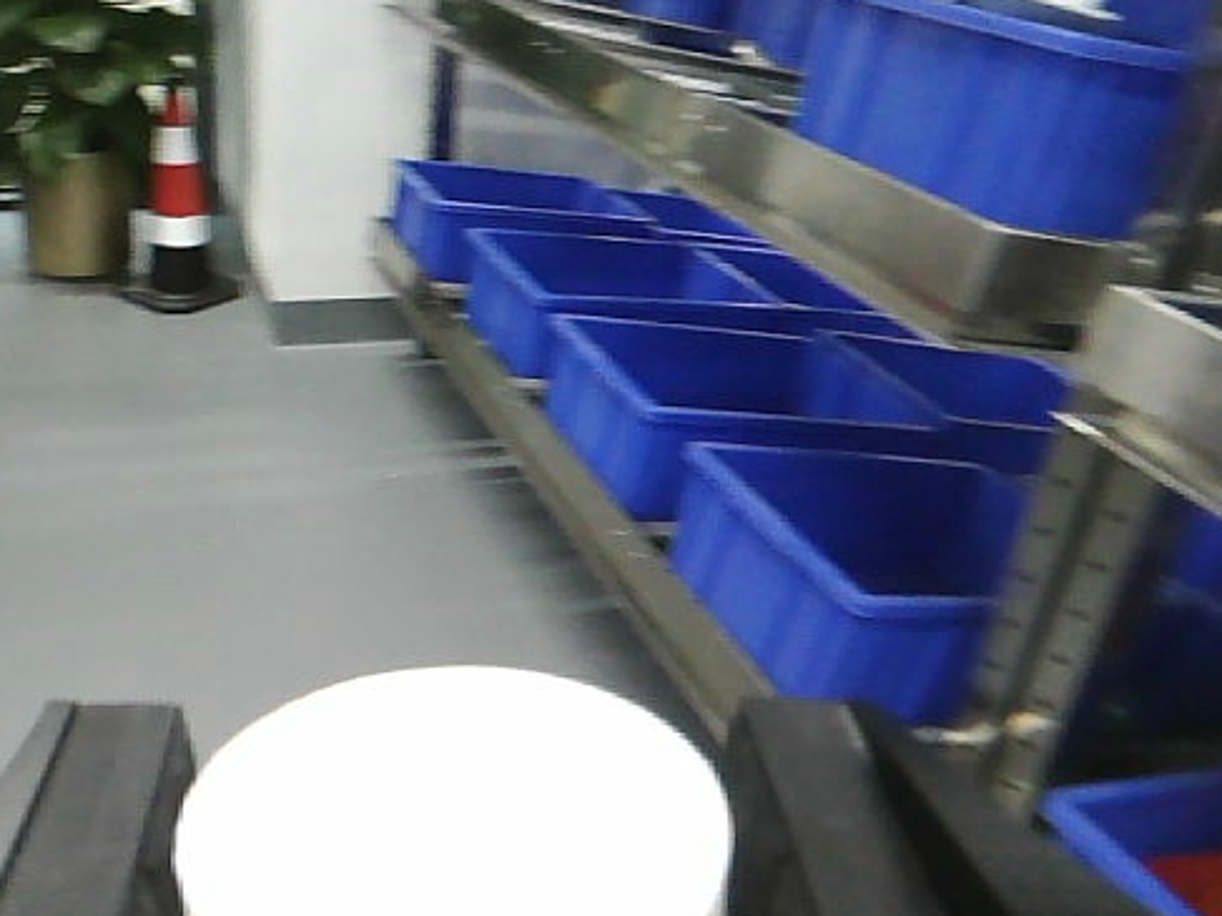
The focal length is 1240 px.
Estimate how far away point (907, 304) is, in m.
1.069
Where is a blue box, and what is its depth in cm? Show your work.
Position in the image: (1027, 121)
Endpoints: (963, 204), (1005, 16)
Apparent span = sqrt((1005 - 963)^2 + (204 - 16)^2) = 193 px
Physical span: about 15.1 cm
Depth = focal length * physical span / apparent span = 1240 * 15.1 / 193 = 97.0 cm
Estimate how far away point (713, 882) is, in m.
0.107
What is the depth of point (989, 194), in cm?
104.2
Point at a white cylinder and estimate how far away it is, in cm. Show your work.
Position in the image: (452, 869)
Endpoints: (181, 880), (723, 880)
Apparent span = 723 - 181 = 542 px
Physical span: about 4.6 cm
Depth = focal length * physical span / apparent span = 1240 * 4.6 / 542 = 10.5 cm
